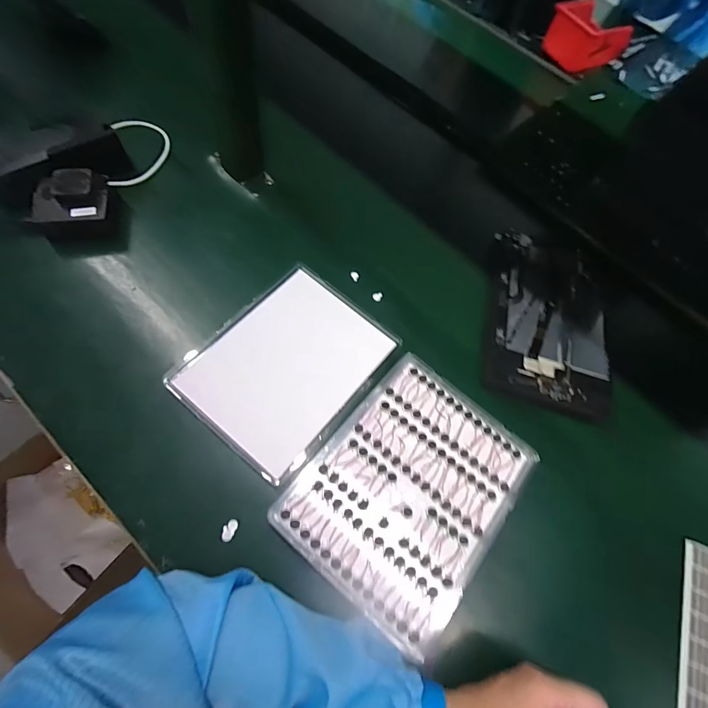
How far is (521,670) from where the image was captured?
291 millimetres

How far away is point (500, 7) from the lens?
787mm

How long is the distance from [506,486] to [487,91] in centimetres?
100.6

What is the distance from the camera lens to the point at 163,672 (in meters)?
0.244

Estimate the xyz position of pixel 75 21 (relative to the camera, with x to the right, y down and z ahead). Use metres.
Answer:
(-0.446, -0.531, 0.597)

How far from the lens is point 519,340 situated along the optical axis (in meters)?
0.451

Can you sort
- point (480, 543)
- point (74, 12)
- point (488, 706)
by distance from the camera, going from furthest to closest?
point (74, 12) > point (480, 543) > point (488, 706)

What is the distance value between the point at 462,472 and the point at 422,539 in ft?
0.239

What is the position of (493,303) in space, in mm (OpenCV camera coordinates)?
(177, -64, 473)

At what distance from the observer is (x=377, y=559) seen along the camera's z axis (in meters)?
0.325

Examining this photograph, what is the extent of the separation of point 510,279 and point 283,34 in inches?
25.75

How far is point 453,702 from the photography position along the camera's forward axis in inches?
10.86

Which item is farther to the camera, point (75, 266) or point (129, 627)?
point (75, 266)

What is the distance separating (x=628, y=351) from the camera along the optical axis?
0.585 meters

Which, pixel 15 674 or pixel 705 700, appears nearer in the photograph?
pixel 15 674

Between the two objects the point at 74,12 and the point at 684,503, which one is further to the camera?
the point at 74,12

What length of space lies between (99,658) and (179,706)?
0.061m

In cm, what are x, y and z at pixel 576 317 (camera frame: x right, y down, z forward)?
(29.4, -4.8, 49.3)

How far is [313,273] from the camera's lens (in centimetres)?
47.2

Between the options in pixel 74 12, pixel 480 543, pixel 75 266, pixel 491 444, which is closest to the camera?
pixel 480 543

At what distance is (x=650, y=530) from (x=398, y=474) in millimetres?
294

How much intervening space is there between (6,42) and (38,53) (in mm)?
46

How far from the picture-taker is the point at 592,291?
501mm
